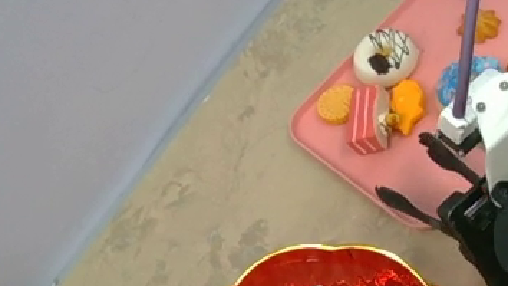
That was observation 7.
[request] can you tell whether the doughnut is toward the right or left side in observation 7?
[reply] right
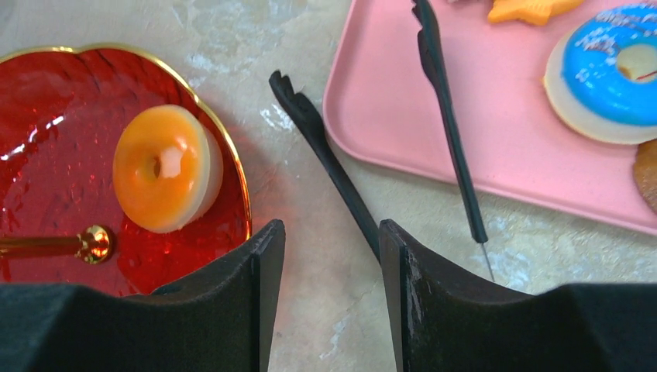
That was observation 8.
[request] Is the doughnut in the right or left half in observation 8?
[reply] left
